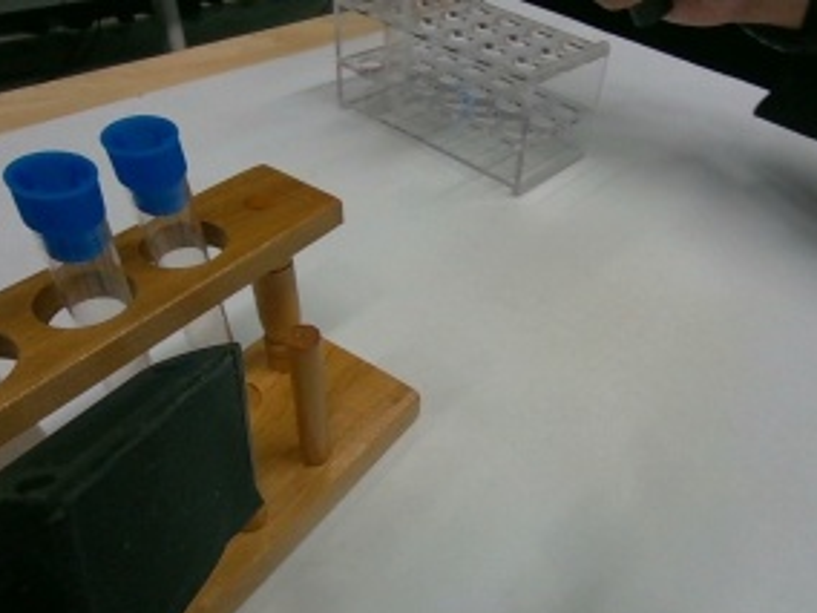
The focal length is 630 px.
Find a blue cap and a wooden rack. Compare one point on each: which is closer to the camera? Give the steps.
Blue cap: at (142, 142), depth ≈ 14.5 cm
Wooden rack: at (263, 214), depth ≈ 18.7 cm
Depths: 14.5 < 18.7
Closer: blue cap
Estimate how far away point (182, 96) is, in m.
0.413
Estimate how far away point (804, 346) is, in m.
0.305
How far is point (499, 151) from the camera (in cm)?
39.9
